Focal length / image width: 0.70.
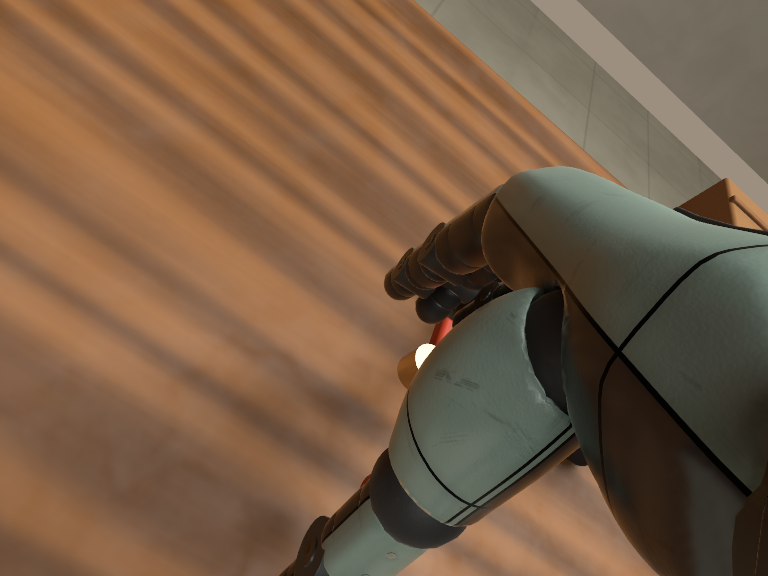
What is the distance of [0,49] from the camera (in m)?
0.290

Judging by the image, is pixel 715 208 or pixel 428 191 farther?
pixel 715 208

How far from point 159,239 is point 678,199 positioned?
10.155ft

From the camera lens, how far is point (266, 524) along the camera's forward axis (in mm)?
252

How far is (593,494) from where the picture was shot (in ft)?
1.232

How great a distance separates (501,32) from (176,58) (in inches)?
102.86

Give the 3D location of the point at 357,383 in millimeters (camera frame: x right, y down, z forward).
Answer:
(-15, 55, 314)

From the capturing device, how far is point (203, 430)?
25.6cm

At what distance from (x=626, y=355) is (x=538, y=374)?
0.021 m

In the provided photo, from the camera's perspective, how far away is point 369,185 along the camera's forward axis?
399mm

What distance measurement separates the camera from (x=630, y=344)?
68 mm

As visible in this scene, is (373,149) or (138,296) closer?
(138,296)

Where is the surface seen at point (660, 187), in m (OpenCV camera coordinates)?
(1.423, -0.517, 2.803)

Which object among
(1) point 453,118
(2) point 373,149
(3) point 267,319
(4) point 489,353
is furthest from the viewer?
(1) point 453,118

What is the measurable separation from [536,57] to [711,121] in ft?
5.989

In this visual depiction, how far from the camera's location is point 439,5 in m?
2.399

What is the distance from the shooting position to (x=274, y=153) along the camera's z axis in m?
0.362

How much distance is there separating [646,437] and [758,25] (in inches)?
167.19

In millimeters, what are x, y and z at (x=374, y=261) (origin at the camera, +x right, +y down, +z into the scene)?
(-6, -18, 366)

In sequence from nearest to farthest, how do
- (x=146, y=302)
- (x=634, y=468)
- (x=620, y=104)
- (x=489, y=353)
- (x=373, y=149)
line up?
(x=634, y=468), (x=489, y=353), (x=146, y=302), (x=373, y=149), (x=620, y=104)

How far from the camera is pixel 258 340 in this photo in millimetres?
293

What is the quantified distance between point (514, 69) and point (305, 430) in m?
2.559

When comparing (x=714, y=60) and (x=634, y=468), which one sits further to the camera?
(x=714, y=60)
